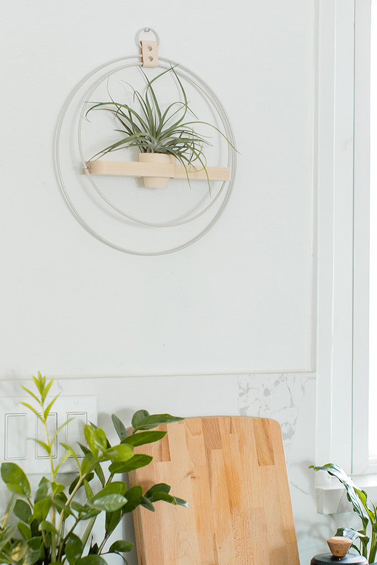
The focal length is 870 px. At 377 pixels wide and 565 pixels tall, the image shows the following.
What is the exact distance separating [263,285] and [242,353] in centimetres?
13

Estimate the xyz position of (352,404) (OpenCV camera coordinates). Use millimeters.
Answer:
(323, 240, 1708)

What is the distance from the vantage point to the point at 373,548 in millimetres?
1525

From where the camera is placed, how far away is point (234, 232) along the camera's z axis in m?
1.57

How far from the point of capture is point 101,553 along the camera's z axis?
56.3 inches

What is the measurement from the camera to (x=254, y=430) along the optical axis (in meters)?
1.53

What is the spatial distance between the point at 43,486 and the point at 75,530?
160mm

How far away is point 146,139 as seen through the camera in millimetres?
1464

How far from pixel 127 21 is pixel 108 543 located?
0.89m

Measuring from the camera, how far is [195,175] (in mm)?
1488

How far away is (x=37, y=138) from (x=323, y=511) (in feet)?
2.77

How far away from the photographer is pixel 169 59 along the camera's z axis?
1532mm

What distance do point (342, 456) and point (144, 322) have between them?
1.64ft

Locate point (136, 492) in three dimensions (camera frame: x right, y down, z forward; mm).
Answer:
(-80, 325, 1331)

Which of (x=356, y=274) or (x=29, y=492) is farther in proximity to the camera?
(x=356, y=274)

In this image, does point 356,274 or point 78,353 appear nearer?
point 78,353

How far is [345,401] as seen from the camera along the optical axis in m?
1.70

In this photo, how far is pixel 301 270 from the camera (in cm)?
162

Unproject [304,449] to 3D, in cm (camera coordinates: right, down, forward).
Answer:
(21, 31, 160)

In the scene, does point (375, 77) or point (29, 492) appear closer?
point (29, 492)

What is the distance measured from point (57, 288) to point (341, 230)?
1.94 feet
